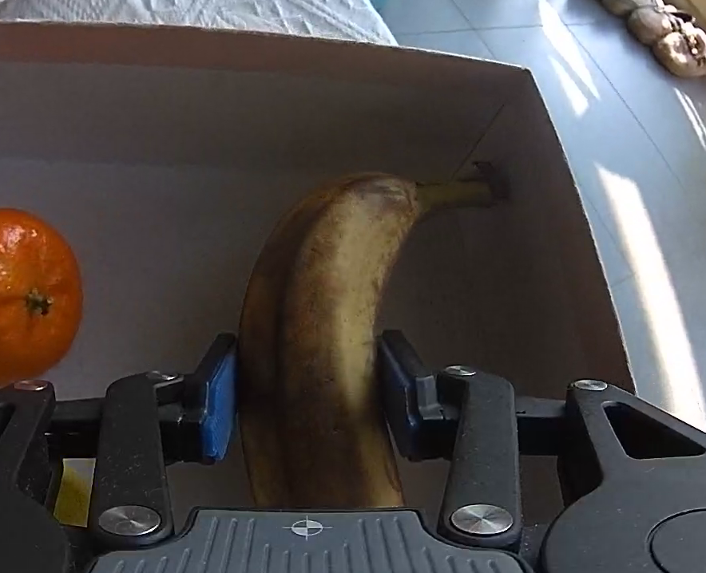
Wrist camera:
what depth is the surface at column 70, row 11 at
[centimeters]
20.5
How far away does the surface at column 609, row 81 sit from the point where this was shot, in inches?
47.8
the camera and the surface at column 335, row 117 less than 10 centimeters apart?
no
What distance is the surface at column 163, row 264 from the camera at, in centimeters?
18.0
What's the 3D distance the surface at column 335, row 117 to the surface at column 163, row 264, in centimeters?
7.1
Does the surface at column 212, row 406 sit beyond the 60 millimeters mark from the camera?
yes
